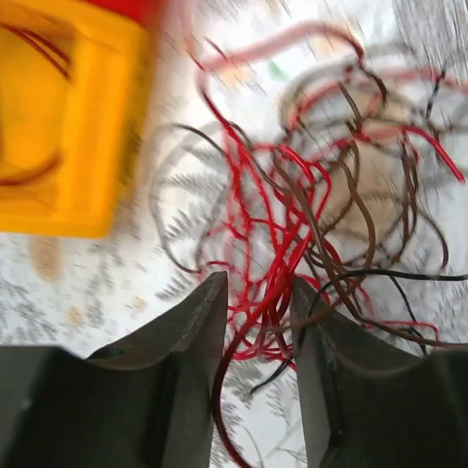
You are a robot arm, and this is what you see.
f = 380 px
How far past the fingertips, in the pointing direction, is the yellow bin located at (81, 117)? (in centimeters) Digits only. 9.4
